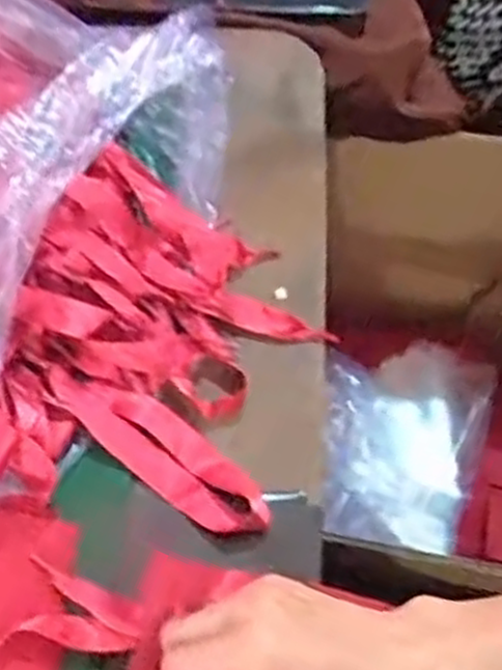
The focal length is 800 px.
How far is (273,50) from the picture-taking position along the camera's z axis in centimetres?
59.3

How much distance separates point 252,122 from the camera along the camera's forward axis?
570 millimetres

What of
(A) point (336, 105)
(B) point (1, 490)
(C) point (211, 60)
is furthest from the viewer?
(A) point (336, 105)

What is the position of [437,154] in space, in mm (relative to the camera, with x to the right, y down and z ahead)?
(155, -152, 718)

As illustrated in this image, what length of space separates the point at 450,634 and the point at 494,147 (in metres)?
0.461

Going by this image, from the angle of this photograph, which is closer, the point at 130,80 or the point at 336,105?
the point at 130,80

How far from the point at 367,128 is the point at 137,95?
0.997 feet

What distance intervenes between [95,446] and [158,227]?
5.43 inches

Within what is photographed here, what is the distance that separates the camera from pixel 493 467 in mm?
890

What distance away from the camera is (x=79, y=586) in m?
0.408

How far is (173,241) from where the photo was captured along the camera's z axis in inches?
19.39

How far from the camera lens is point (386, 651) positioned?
0.351 m

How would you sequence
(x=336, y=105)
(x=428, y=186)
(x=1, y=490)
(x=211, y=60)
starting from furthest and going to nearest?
(x=428, y=186) → (x=336, y=105) → (x=211, y=60) → (x=1, y=490)

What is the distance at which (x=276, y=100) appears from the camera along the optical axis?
1.928ft

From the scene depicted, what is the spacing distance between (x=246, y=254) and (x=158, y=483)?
15.8 cm

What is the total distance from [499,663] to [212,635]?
0.417ft

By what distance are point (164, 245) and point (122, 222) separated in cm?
3.6

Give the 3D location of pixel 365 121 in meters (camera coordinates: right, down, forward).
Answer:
(0.089, -0.171, 0.676)

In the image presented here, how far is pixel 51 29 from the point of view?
0.442m

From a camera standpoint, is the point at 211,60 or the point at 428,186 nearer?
the point at 211,60

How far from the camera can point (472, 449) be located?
81.3 centimetres

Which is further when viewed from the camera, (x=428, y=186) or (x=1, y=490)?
(x=428, y=186)

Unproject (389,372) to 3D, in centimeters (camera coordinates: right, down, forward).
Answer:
(14.8, 4.4, 90.2)
